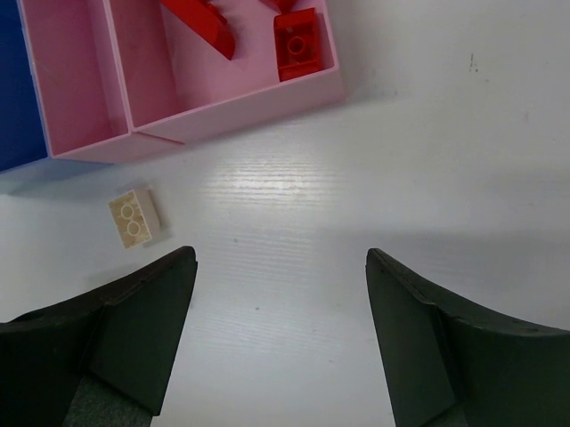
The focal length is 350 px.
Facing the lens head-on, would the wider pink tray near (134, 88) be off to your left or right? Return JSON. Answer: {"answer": "right"}
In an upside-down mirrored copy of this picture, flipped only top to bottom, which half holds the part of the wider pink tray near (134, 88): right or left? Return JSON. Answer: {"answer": "left"}
